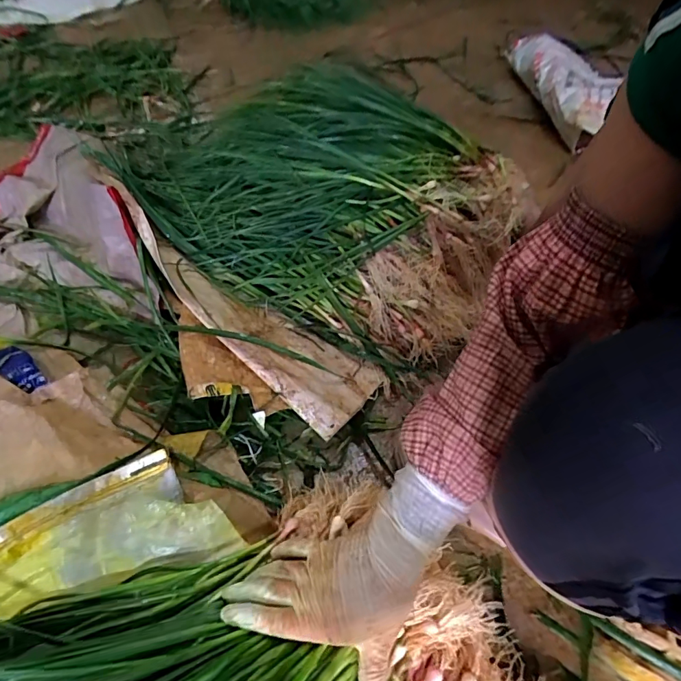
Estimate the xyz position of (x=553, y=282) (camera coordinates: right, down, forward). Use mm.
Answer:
(148, -40, 302)

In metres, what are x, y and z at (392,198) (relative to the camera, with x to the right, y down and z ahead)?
(0.086, -0.236, 0.722)

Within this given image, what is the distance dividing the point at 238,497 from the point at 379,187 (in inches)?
20.21

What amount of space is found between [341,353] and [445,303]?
7.40 inches

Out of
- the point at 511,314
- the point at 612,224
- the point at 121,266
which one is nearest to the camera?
the point at 612,224

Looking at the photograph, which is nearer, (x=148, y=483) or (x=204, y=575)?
(x=204, y=575)

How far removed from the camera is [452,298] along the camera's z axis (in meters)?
0.721

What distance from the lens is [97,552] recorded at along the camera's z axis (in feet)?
1.461

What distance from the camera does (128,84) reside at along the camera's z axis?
112.8 cm

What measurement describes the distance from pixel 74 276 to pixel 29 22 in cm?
108.5

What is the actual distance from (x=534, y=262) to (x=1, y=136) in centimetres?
117.7

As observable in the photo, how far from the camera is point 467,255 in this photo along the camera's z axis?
735mm

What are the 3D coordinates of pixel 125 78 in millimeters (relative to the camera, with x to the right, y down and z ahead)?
(-563, -688, 1143)

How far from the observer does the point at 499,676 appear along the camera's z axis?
452mm

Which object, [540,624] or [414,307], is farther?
[414,307]

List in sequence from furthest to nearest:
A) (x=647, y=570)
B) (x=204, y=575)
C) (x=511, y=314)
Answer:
(x=204, y=575), (x=511, y=314), (x=647, y=570)

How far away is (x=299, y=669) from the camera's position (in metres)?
0.335

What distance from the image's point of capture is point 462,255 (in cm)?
73.2

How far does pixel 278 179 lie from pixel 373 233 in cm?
18.0

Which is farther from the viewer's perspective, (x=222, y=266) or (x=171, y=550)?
(x=222, y=266)

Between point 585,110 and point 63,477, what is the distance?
1.444 m

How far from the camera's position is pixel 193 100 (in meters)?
1.253

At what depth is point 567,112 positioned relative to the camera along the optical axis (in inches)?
48.11
